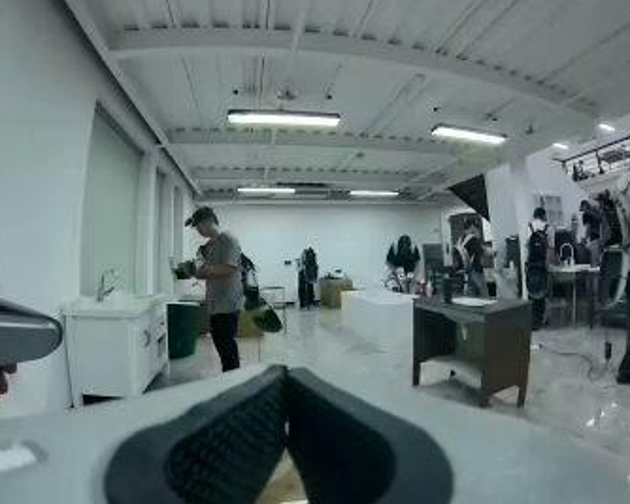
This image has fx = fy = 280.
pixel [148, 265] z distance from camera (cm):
334.3
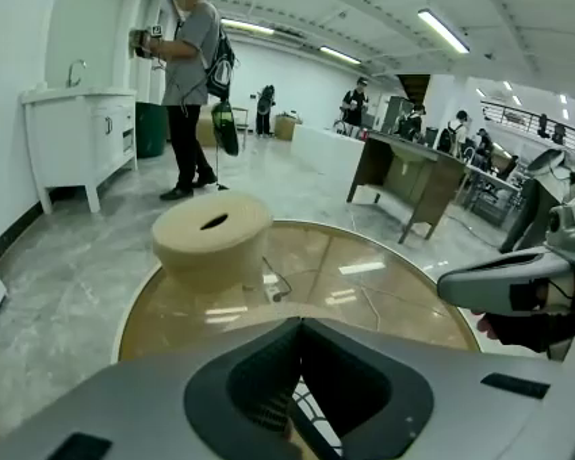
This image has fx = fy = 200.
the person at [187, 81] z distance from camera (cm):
101.5
